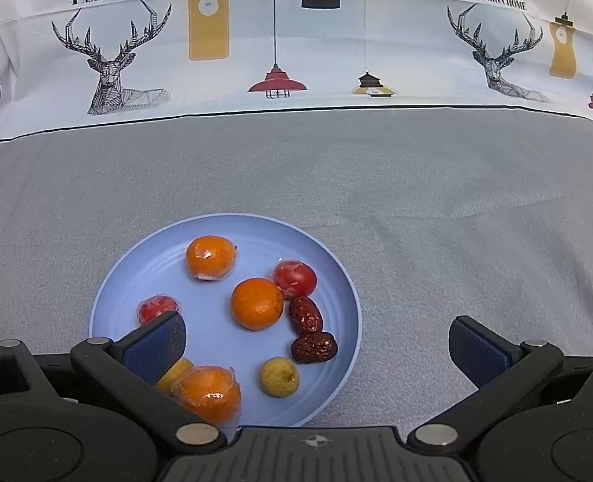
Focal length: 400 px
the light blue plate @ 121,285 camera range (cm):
31.0
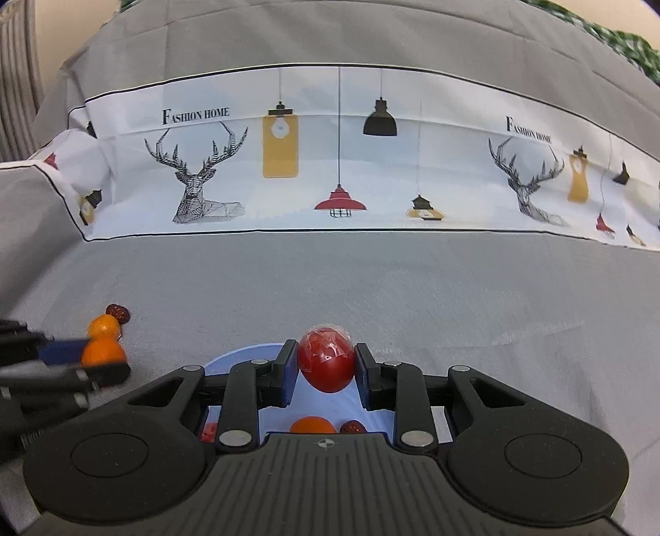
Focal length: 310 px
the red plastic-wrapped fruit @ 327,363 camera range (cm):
12.5
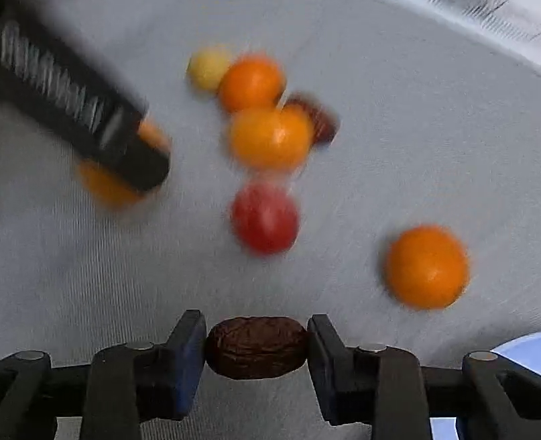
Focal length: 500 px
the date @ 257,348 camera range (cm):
13.0
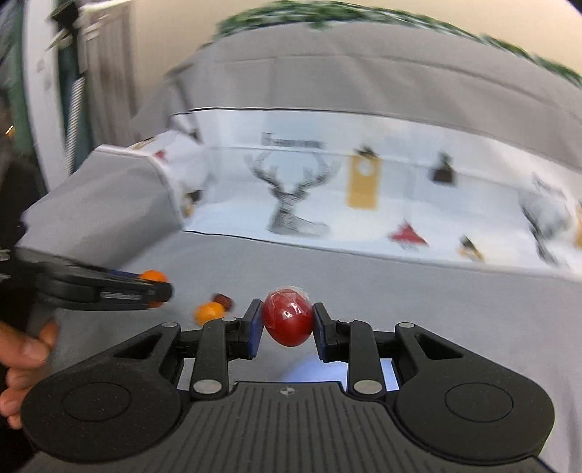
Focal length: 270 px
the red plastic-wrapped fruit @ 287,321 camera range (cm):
12.4
